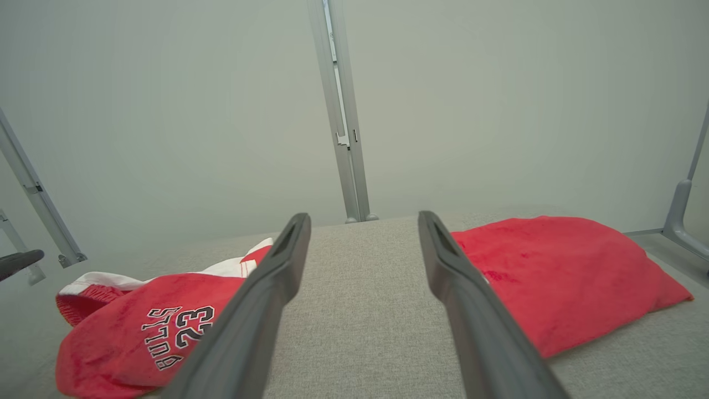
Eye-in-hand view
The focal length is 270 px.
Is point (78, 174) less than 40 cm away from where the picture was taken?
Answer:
no
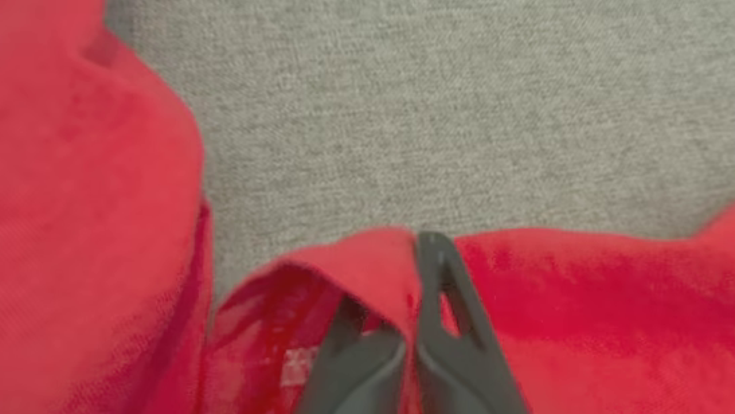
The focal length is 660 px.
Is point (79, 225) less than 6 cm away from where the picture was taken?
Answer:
no
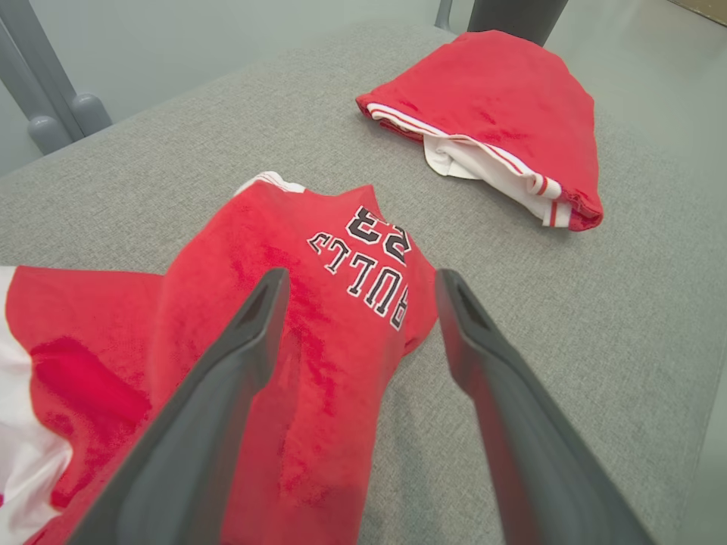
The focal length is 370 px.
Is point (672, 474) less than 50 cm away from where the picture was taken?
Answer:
yes
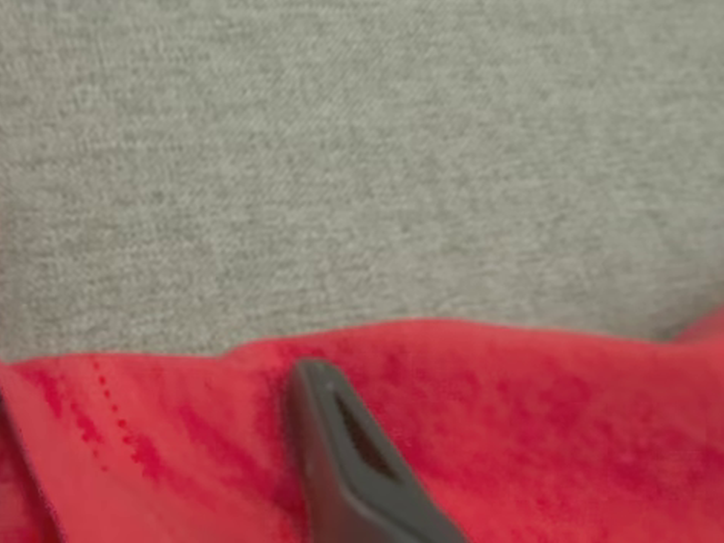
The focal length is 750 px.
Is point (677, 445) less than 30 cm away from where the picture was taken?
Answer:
yes
